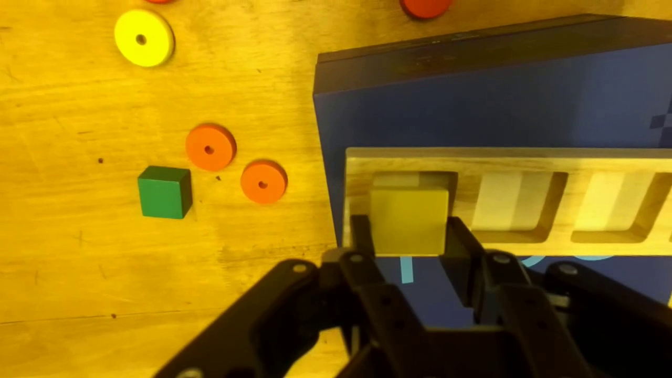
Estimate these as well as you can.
Operator: Would you mind estimating how wide the yellow block @ x=410, y=222 is?
Robot: 1.2 in
